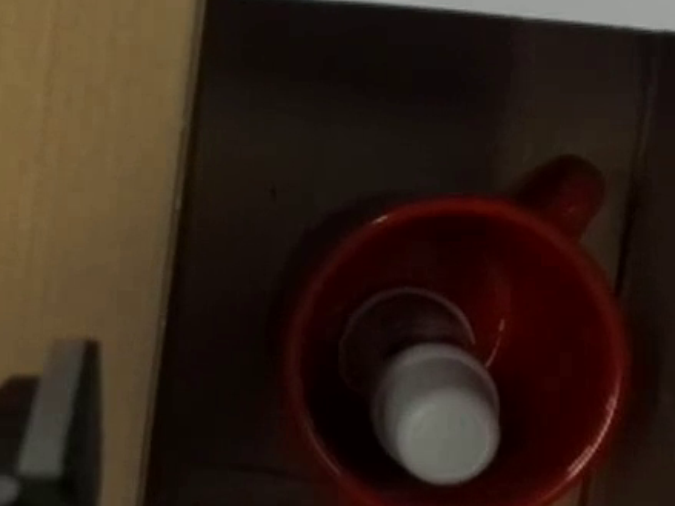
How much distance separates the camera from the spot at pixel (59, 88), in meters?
About 0.223 meters.

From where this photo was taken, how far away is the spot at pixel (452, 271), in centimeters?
The depth is 36.1 centimeters.

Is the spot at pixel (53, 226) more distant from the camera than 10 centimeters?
Yes.

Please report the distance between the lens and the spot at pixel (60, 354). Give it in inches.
Close to 5.8 inches.

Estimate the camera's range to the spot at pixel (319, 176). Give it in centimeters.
The depth is 38.2 centimeters.

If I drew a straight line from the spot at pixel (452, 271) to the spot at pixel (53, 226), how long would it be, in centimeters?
approx 16.5 centimeters

